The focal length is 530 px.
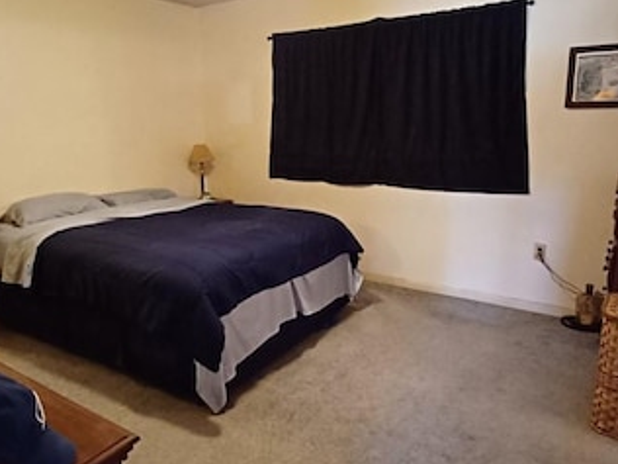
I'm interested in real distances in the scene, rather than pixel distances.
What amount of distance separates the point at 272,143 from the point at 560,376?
2.76m

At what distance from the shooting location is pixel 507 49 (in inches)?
131

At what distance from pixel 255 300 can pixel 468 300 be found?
182 centimetres

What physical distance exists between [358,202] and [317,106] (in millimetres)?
824

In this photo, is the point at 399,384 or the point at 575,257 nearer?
the point at 399,384

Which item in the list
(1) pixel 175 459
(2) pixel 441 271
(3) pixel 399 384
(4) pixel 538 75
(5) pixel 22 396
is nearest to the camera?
(5) pixel 22 396

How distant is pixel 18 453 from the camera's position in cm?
90

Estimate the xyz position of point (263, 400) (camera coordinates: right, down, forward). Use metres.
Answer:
(-0.22, 0.78, 2.48)

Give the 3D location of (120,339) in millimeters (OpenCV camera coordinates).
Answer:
(-951, 539, 2629)

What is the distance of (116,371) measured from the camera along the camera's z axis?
277 cm

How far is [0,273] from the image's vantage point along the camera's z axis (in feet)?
10.5

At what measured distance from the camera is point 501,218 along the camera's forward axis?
3568 mm

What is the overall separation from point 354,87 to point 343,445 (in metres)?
2.65

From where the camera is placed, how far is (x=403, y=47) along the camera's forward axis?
3674 mm

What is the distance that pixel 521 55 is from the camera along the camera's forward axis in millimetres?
3292

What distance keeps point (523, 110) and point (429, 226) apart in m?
1.00

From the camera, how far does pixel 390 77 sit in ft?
12.4

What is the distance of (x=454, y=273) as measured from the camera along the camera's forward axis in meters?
3.82

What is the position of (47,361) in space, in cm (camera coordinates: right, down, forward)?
(-145, 71, 288)

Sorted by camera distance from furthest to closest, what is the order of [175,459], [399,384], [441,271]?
[441,271]
[399,384]
[175,459]

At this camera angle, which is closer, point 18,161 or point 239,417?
point 239,417

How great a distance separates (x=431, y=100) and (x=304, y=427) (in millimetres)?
2376
